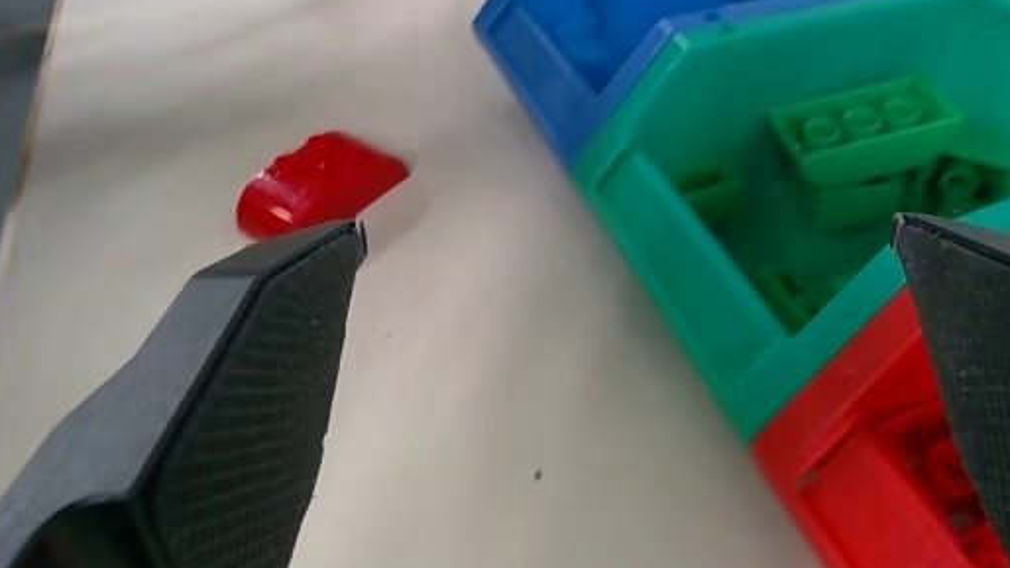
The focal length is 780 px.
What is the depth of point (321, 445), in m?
0.083
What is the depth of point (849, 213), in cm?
28.1
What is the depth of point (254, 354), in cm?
6.9
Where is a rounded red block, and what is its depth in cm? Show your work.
Position in the image: (325, 181)
Endpoints: (241, 231), (379, 150)
Size in the image = √((379 - 241)² + (231 - 150)²) = 160 px
Physical size ≈ 5.9 cm
Depth = focal length × physical size / size in the image = 780 × 5.9 / 160 = 28.8 cm
